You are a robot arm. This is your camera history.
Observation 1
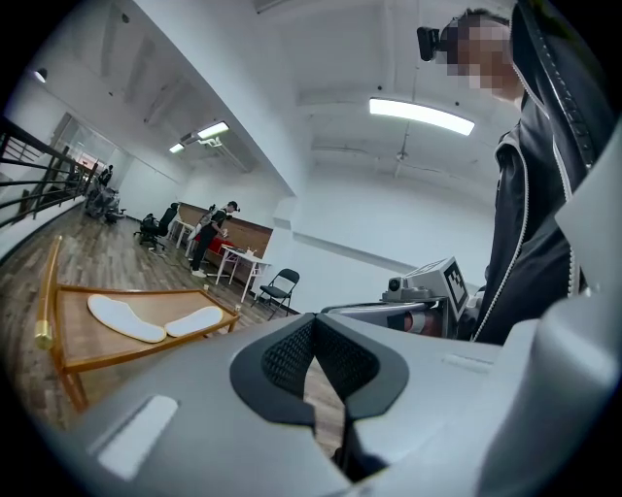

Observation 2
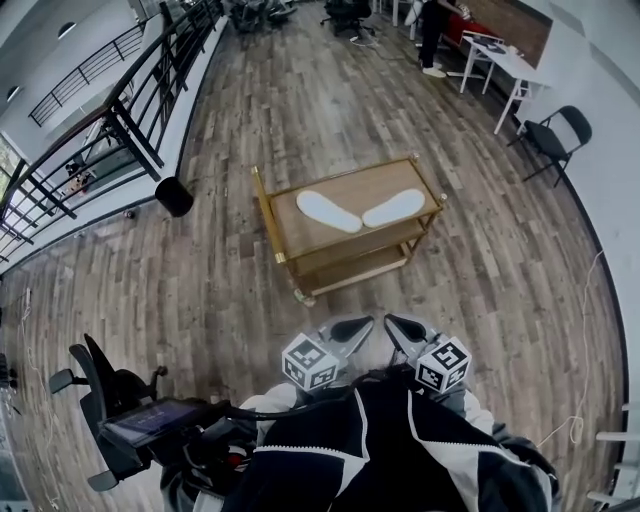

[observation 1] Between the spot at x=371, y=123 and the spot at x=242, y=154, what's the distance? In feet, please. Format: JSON {"value_ft": 10.6}
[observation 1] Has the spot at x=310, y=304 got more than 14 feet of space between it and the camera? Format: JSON {"value": false}
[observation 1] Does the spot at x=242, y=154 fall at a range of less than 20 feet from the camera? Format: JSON {"value": true}
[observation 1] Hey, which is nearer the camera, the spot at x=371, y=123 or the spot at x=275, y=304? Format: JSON {"value": "spot at x=371, y=123"}
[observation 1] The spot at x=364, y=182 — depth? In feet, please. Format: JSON {"value_ft": 8.5}
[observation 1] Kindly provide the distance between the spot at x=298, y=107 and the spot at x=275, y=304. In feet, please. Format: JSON {"value_ft": 11.4}
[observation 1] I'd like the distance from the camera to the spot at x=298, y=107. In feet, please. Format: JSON {"value_ft": 6.0}
